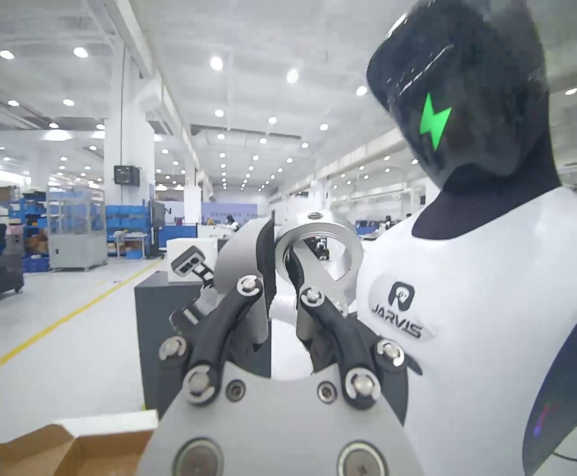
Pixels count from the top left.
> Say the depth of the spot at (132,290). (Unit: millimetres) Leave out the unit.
3768
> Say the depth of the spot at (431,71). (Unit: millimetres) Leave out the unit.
221
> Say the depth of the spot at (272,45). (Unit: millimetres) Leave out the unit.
4208
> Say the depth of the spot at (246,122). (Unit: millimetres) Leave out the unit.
6773
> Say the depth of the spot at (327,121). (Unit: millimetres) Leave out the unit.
6505
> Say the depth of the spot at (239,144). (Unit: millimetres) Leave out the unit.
7663
